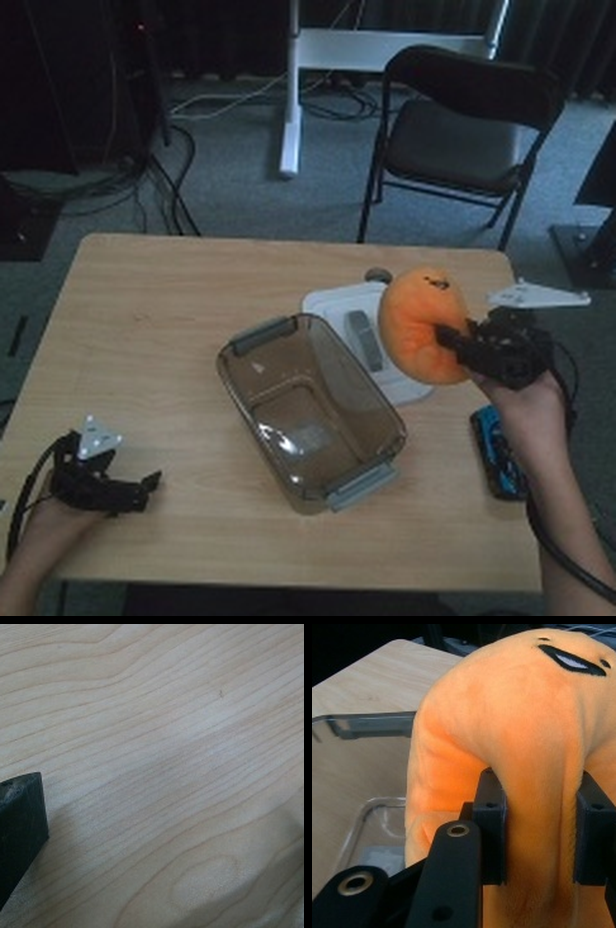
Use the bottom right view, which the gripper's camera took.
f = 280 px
Question: Tell me the distance from the viewpoint to the plush at pixel (535,751). (Unit: centimetres) A rough figure will do.
Answer: roughly 8 cm

Question: How far does the camera sit from point (329,685)? (Unit: centimetres) A rough figure will do.
Answer: roughly 60 cm

Question: Which of point (484,767) and point (514,693) is the camera farther from?
Answer: point (484,767)

